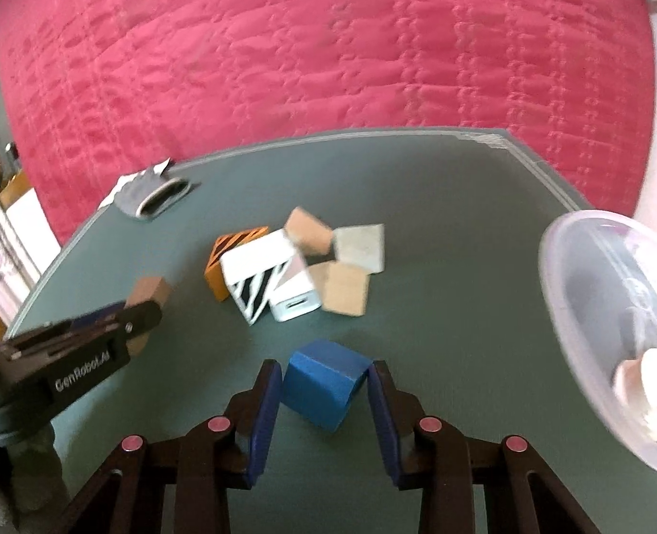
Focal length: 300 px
Which object lies further away from the lens, the spot at pixel column 140, row 237 or the spot at pixel column 555, row 384?
The spot at pixel column 140, row 237

Which object lies further away from the lens, the spot at pixel column 271, row 115 or the spot at pixel column 258, row 55?
The spot at pixel column 271, row 115

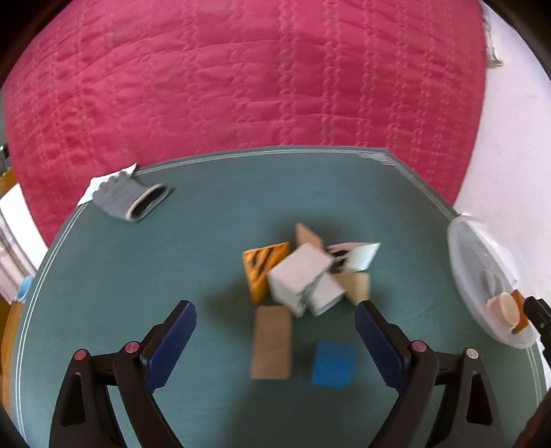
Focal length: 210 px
Which object lies further away from the lens, the spot at pixel column 144, row 146 or the spot at pixel column 366, row 373?
The spot at pixel column 144, row 146

Which object lies further away from the lens, the spot at pixel column 330, row 75 or the spot at pixel column 434, row 127?
The spot at pixel column 434, row 127

